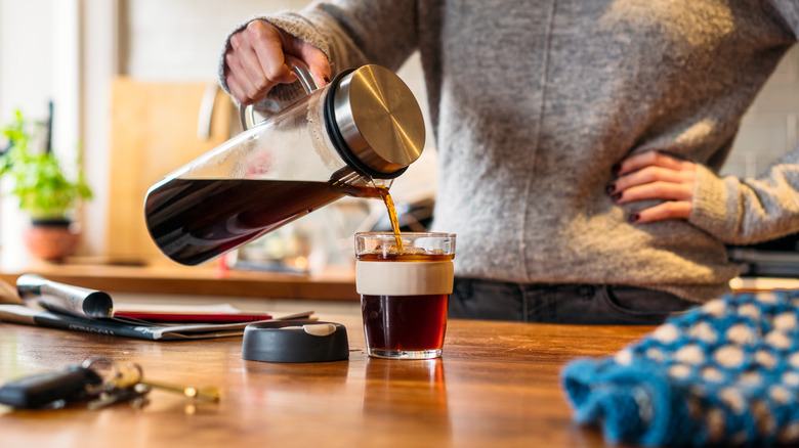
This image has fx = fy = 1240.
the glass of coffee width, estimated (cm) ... 7.8
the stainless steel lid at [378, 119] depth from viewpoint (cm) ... 101.6
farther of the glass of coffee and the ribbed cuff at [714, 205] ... ribbed cuff
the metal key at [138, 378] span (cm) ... 7.1
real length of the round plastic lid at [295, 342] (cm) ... 8.7
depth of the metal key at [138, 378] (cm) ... 85.5
